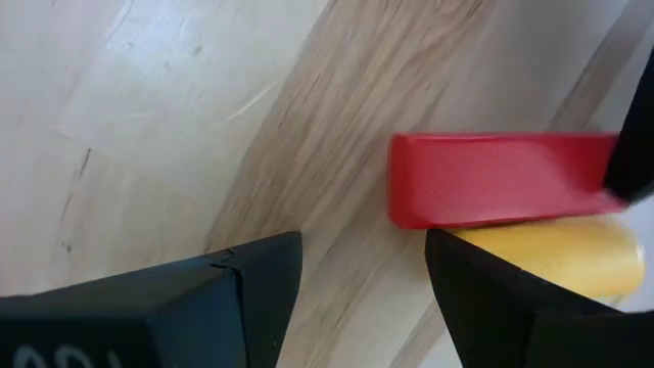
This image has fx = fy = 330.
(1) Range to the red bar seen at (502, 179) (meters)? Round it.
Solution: Estimated at 0.11m.
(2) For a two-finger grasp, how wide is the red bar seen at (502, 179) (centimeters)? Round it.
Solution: It's about 3cm across.
